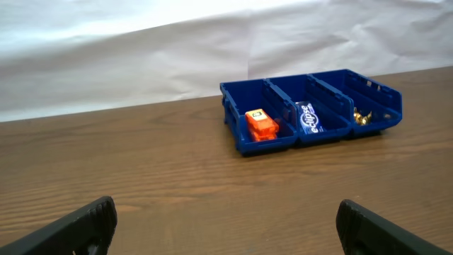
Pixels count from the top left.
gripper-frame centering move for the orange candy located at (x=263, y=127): 5.4 cm right and 10.1 cm down
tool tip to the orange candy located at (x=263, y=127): 31.0 cm
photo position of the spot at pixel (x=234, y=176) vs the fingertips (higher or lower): higher
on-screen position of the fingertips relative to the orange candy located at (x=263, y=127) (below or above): below
